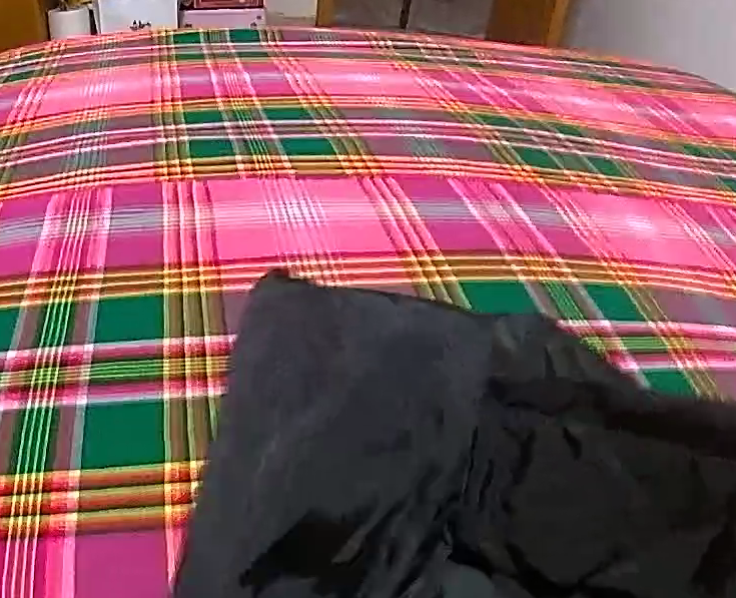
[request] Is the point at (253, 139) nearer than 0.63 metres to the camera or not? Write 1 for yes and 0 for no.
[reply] 1
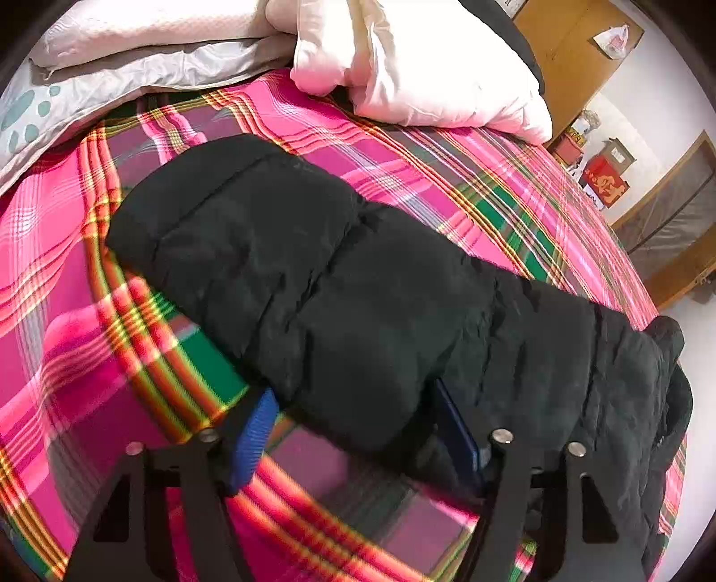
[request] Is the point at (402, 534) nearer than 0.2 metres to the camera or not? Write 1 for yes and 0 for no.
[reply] 1
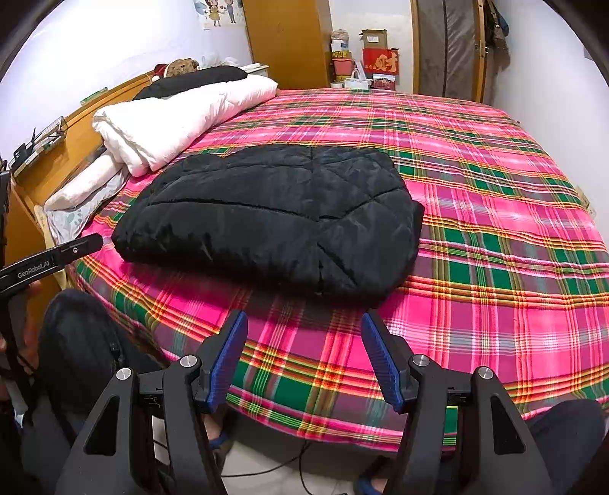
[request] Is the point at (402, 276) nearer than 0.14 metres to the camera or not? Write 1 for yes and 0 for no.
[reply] 0
